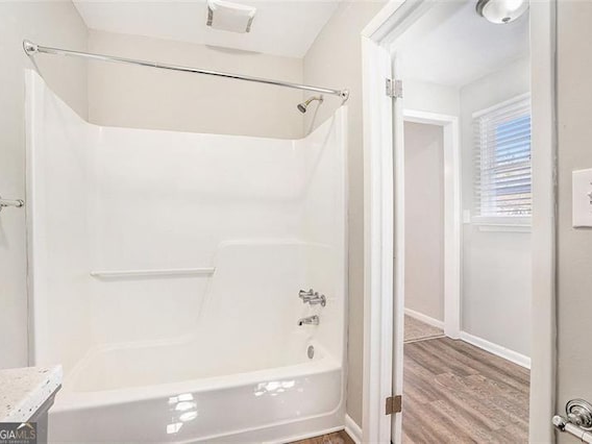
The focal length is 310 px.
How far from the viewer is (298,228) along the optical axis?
2.44m

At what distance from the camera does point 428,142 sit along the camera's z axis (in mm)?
3399

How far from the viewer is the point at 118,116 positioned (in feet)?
7.44

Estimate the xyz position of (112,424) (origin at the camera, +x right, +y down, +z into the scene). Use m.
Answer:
(-0.79, 0.88, 1.38)

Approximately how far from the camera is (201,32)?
7.42 feet

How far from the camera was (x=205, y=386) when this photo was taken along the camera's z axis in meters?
1.49

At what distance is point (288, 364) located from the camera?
223cm

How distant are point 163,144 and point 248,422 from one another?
5.95 ft

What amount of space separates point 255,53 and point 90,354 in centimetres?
241

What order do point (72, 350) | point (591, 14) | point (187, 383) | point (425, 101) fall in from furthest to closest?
point (425, 101)
point (72, 350)
point (187, 383)
point (591, 14)

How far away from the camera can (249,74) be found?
8.24 ft

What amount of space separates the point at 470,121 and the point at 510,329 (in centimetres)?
191

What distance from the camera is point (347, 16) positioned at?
5.83 feet

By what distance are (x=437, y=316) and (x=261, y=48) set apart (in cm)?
310

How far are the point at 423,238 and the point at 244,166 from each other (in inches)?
88.8

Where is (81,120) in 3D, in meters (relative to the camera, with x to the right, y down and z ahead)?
(-1.33, -0.63, 2.00)

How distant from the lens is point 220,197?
2341 mm

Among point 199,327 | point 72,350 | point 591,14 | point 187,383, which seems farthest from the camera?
point 199,327

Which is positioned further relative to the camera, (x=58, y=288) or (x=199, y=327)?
(x=199, y=327)

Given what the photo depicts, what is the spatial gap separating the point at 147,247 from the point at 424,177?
2.86 m

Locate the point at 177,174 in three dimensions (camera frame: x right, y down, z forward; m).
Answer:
(-0.84, -0.34, 2.26)

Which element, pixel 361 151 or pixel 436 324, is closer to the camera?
pixel 361 151

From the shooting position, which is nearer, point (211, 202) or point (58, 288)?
point (58, 288)
